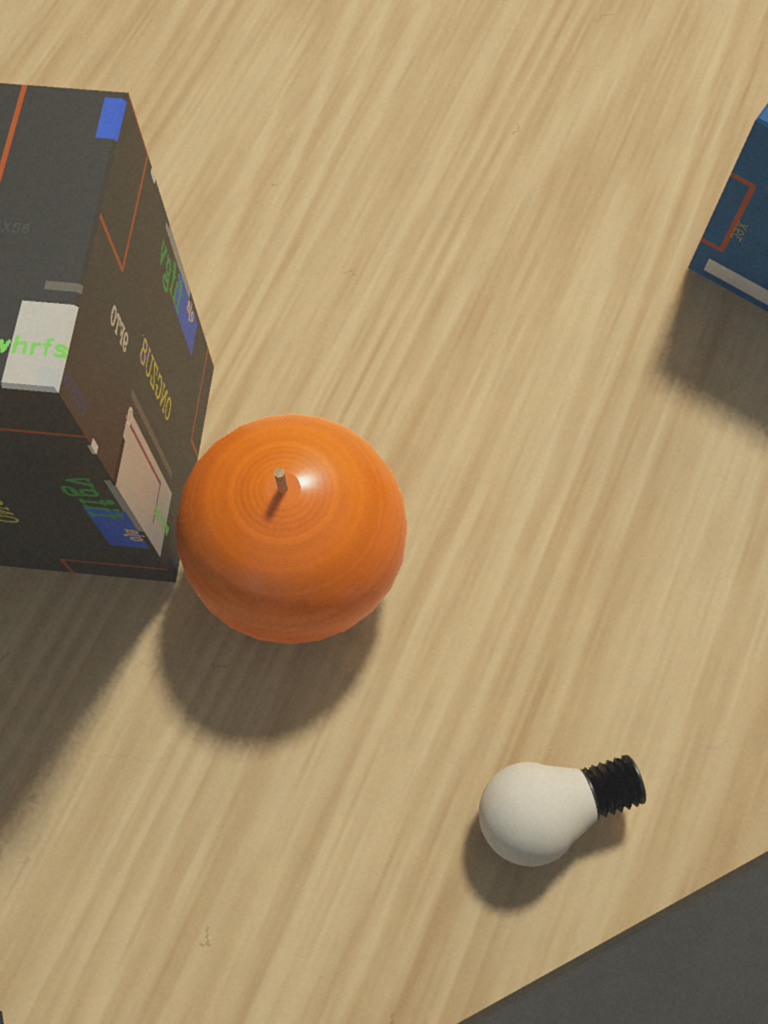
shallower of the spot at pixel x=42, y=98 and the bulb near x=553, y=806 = spot at pixel x=42, y=98
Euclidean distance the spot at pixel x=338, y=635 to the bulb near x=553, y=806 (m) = 0.080
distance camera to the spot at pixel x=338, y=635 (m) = 0.312
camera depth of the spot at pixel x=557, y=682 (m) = 0.306
